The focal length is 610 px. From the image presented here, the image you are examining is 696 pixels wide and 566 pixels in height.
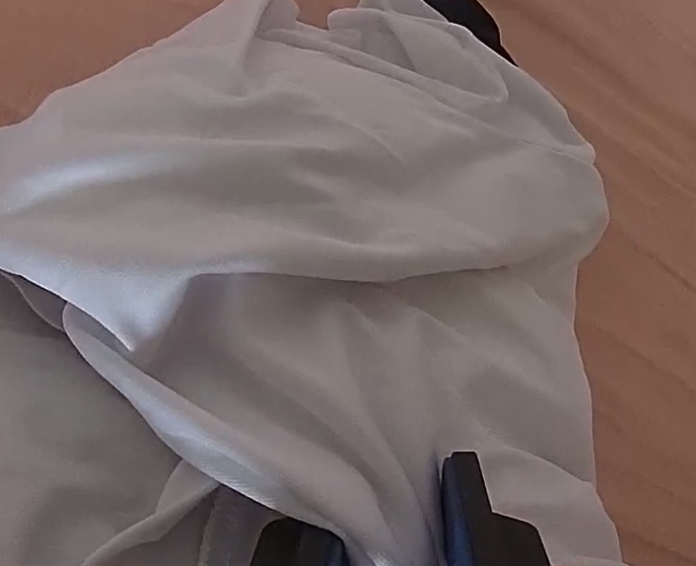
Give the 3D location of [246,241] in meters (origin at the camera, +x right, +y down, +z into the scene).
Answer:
(-0.022, -0.009, 0.132)

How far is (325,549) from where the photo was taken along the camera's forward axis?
3.77 inches

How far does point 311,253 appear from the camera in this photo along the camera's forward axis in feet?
0.443

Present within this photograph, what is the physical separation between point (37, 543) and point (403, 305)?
102 mm

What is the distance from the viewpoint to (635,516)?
0.647 ft

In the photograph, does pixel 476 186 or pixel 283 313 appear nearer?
pixel 283 313

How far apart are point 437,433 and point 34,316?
104mm

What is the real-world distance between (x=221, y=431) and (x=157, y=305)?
0.030 m

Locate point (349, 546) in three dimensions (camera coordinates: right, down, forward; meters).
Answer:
(0.000, 0.047, 0.103)

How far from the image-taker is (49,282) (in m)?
0.127

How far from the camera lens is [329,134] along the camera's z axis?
151mm

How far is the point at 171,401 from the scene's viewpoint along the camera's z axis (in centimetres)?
11.7

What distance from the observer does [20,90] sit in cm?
20.3

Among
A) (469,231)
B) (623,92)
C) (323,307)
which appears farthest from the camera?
(623,92)

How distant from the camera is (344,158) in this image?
150 mm

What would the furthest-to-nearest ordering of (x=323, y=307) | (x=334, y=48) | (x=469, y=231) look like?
(x=334, y=48), (x=469, y=231), (x=323, y=307)

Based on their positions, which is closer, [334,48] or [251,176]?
[251,176]

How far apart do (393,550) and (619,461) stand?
0.441 feet

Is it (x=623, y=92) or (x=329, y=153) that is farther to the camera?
(x=623, y=92)

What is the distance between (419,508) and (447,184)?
8.8 centimetres

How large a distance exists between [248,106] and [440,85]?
0.087 meters

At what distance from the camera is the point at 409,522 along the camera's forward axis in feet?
0.367

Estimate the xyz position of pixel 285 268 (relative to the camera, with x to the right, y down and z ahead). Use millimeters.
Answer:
(-14, -3, 133)
